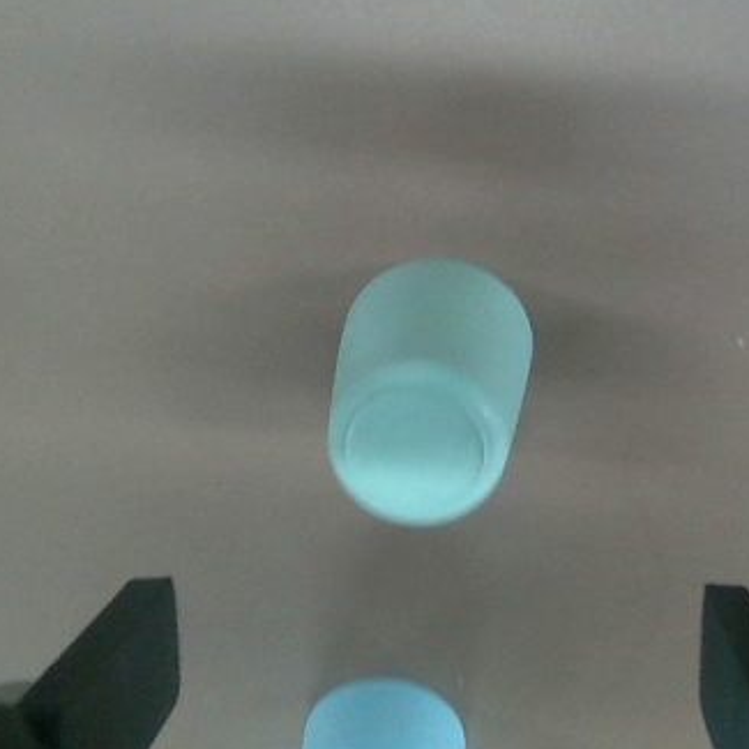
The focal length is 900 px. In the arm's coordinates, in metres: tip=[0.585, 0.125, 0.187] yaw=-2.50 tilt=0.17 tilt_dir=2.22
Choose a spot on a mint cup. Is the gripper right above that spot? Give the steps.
Mint cup: pixel (429, 392)
Where the gripper would land: (468, 371)
Offset right in the image: about -0.012 m
Offset up in the image: about -0.005 m
Image right, in the arm's axes = (cos(yaw), sin(yaw)) = (cos(-2.50), sin(-2.50)) = (-0.801, -0.598)
Image up, in the arm's axes = (-sin(yaw), cos(yaw)) = (0.598, -0.801)
Move = offset right * image right + offset up * image up = -0.012 * (-0.801, -0.598) + (-0.005) * (0.598, -0.801) = (0.007, 0.011) m
Goal = tip + move = (0.585, 0.125) + (0.007, 0.011) = (0.592, 0.136) m
Distance to move = sqrt(0.007^2 + 0.011^2) = 0.013 m
Lined up (within 0.02 m)? 0.013 < 0.02, so yes
